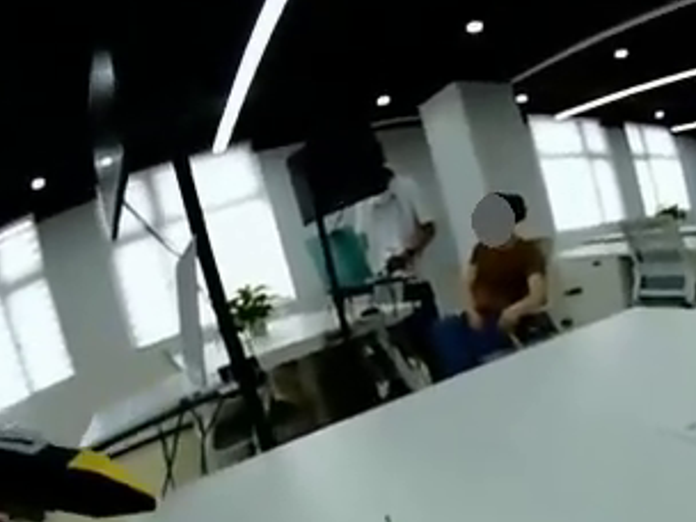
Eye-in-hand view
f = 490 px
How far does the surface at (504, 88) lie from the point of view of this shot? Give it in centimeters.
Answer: Depth: 403.0 centimeters.
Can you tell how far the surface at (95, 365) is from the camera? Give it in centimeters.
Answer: 375.3 centimeters or so.
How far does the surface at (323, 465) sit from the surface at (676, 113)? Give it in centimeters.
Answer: My estimate is 660.6 centimeters.
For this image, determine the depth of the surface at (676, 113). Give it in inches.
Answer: It's 200.4 inches away.
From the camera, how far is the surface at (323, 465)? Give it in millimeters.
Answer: Estimated at 577 millimeters.
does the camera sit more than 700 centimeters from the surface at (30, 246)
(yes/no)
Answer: no
